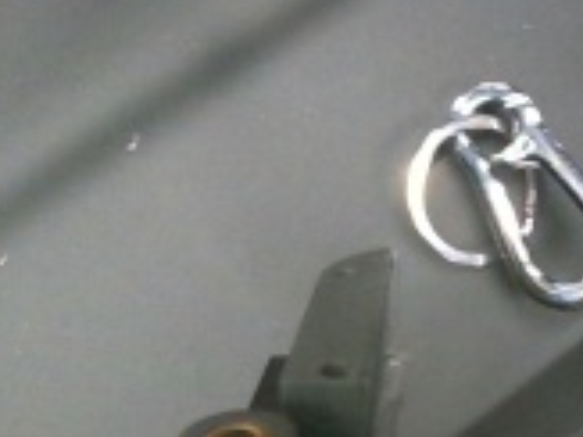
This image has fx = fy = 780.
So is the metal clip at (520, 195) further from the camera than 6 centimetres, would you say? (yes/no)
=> yes
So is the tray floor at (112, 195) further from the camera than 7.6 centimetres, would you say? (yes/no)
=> yes
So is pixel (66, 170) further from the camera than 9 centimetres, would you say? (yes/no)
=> yes
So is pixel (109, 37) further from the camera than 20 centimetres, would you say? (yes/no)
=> no
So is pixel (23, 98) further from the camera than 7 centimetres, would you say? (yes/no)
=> yes
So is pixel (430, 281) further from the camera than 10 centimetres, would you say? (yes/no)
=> yes
